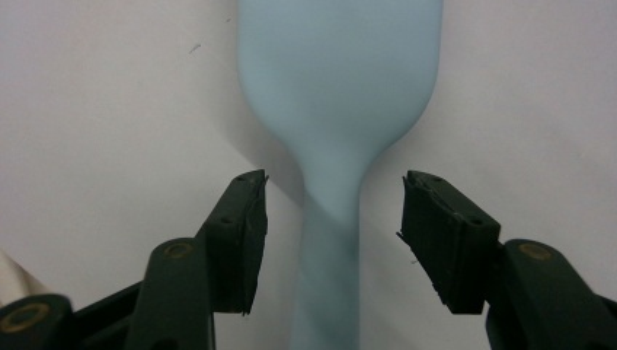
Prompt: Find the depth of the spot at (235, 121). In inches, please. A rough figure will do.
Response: roughly 5in

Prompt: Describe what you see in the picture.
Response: A light blue spatula-like utensil lies on a plain whitish surface, with the two black fingers of a gripper spread apart around its narrow handle.

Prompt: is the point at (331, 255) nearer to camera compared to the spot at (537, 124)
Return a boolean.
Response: true

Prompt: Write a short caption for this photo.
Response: Open gripper jaws on either side of a pale blue handle.

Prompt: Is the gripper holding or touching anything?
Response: No, it doesn't appear to be.

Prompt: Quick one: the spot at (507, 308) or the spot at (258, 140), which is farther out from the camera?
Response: the spot at (258, 140)

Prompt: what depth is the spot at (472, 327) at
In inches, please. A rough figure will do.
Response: roughly 6in

